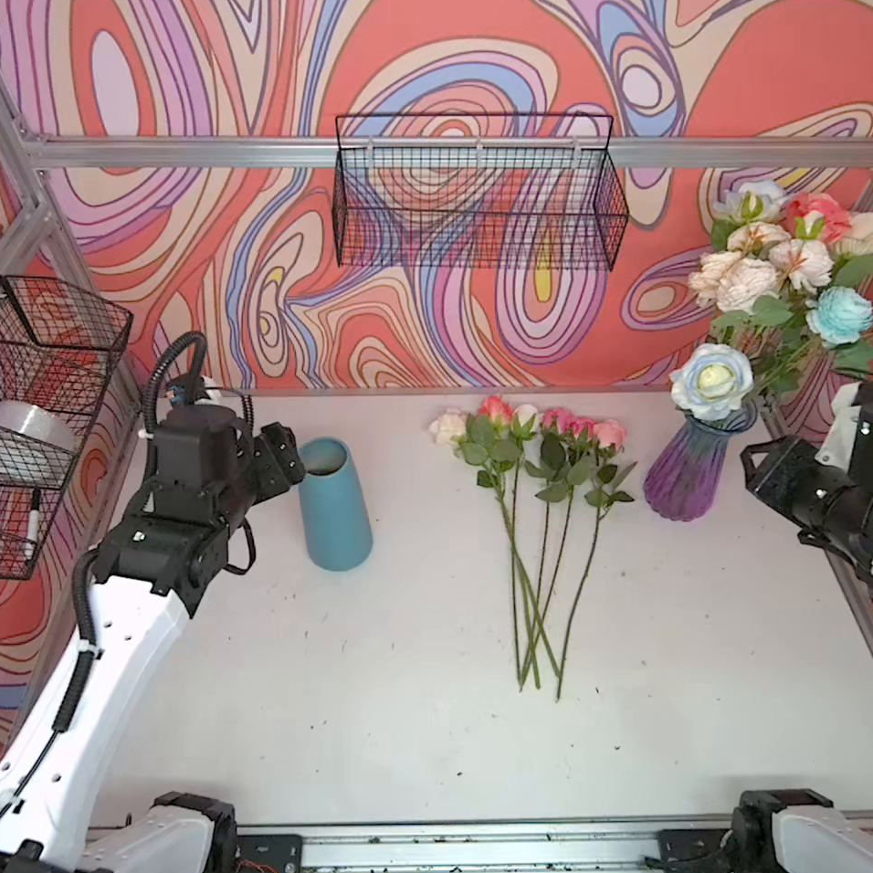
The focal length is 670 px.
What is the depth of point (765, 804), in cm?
66.6
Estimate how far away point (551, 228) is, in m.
1.046
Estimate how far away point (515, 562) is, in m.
1.001
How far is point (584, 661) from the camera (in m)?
0.912
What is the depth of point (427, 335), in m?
1.198
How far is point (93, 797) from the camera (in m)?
0.433
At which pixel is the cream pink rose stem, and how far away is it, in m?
(867, 233), 0.827 m
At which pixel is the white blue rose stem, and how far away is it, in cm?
(757, 202), 82.5 cm
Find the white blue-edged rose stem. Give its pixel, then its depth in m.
(715, 380), 0.722 m
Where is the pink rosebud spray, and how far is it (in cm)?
(816, 215), 77.3 cm
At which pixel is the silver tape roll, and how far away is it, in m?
(20, 437), 0.704 m
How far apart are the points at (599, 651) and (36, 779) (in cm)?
70.4
